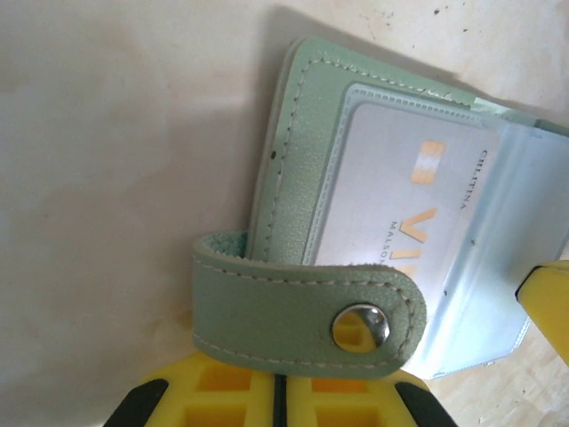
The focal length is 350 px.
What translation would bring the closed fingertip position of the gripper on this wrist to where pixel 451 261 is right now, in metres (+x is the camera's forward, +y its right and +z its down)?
(0.021, 0.056, -0.019)

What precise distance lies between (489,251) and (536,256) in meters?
0.038

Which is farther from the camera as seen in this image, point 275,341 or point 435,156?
point 435,156

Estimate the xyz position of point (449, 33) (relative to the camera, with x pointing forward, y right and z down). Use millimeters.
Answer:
(89, 44, -47)

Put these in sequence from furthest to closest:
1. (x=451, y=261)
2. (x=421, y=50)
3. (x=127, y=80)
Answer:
(x=451, y=261), (x=421, y=50), (x=127, y=80)

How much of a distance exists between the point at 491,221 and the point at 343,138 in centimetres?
7.4

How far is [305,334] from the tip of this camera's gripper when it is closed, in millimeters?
39

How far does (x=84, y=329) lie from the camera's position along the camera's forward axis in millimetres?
70

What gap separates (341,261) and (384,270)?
0.108ft

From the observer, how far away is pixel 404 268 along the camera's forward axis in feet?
0.336

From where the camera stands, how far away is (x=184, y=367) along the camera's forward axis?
68mm

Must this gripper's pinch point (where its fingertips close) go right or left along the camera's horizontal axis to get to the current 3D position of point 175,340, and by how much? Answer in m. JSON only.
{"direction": "left", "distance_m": 0.025}

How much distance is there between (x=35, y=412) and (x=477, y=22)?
0.141 m

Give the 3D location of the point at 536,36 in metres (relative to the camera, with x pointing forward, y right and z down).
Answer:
(0.106, 0.079, -0.055)

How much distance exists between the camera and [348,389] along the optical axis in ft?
0.215

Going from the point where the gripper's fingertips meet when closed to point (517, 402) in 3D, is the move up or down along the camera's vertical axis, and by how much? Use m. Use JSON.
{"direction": "down", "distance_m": 0.090}

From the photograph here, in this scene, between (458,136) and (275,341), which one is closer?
(275,341)

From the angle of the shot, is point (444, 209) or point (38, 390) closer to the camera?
point (38, 390)

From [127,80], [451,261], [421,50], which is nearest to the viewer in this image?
[127,80]

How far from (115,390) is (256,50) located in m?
0.080

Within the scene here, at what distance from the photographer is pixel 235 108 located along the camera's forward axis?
7.0 cm

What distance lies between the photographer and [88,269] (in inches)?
2.63

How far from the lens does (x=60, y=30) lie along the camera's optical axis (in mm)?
52

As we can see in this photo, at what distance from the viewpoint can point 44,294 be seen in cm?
6.4

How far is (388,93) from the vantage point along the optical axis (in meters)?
0.079

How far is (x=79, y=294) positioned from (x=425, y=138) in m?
0.086

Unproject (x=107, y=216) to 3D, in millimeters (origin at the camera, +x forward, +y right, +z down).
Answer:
(65, -32, 0)
